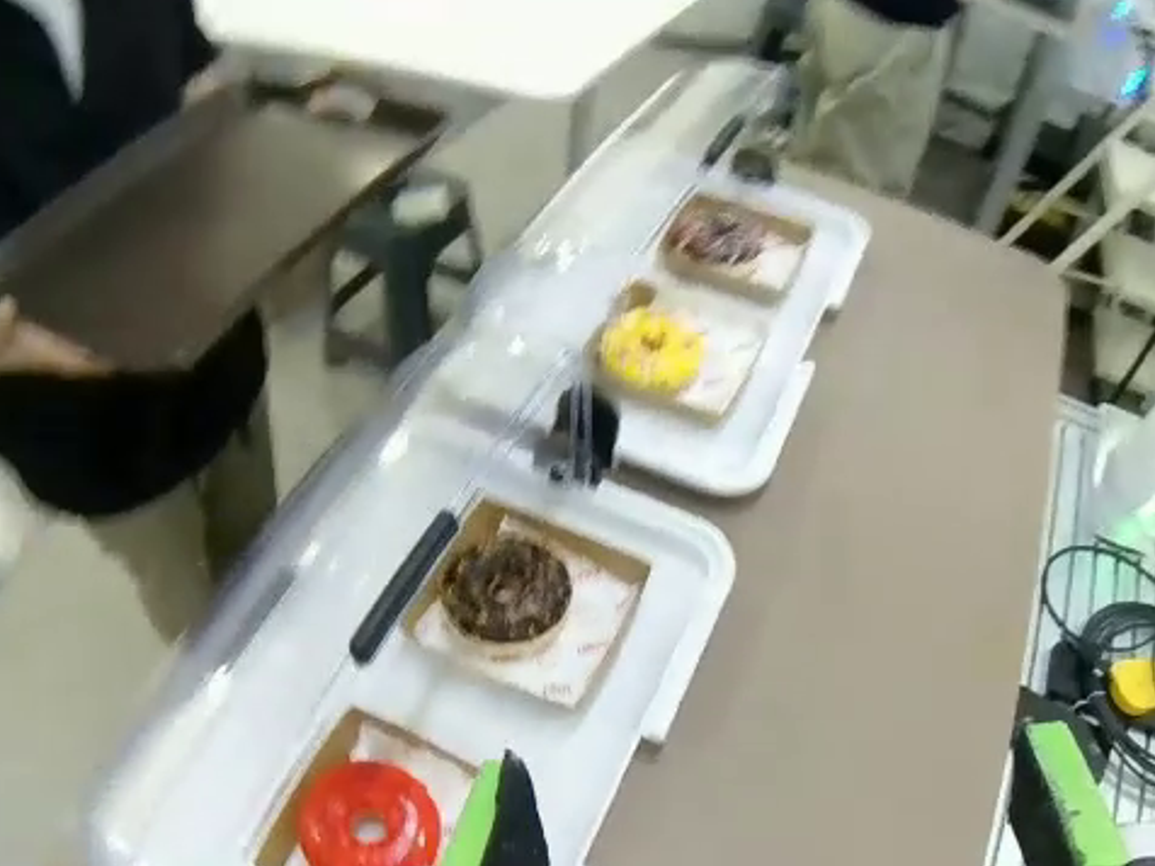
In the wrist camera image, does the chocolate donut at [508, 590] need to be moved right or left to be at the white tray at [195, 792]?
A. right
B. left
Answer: B.
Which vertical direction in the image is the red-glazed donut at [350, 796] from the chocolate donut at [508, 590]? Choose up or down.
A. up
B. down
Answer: B.
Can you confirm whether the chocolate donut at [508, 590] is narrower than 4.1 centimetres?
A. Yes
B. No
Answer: B.
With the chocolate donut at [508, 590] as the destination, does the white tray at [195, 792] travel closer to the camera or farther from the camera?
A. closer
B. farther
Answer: B.
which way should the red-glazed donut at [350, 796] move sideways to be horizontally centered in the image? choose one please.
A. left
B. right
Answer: B.
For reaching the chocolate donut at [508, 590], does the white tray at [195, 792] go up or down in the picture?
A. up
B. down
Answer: A.
